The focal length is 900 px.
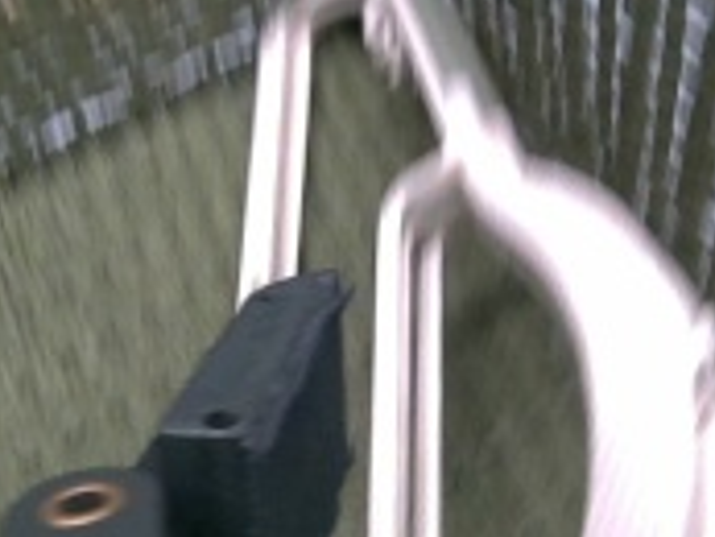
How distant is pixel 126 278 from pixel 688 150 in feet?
0.580

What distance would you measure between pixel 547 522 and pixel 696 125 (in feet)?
0.345

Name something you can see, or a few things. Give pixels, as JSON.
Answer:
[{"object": "hanger rods", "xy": [626, 332]}]

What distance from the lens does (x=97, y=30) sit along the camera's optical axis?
1.021ft

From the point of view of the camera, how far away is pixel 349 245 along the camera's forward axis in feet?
0.937

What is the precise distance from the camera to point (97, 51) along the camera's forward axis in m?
0.315

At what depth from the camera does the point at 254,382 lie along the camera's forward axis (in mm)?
81

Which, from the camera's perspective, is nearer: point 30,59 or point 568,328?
point 568,328

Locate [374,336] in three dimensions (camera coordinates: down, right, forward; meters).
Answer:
(0.020, 0.006, 0.265)

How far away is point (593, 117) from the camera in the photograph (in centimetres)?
25.5

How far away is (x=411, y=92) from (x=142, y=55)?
94mm

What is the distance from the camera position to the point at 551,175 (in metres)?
0.295

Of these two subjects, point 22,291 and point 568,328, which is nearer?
point 568,328

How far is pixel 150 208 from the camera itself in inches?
12.25

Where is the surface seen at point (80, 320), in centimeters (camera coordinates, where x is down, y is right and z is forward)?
(1.6, -8.4, 28.9)

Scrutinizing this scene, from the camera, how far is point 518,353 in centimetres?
25.2

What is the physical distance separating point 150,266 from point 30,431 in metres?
0.062

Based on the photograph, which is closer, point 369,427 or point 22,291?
point 369,427
